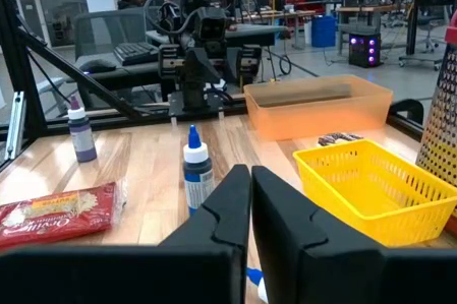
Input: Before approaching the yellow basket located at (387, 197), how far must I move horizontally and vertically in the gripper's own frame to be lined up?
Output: To center the yellow basket located at (387, 197) on the tool axis, the gripper moves 197 mm right and 174 mm down.
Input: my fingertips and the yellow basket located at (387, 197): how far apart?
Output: Right now, the yellow basket located at (387, 197) is 366 mm from the gripper tips.
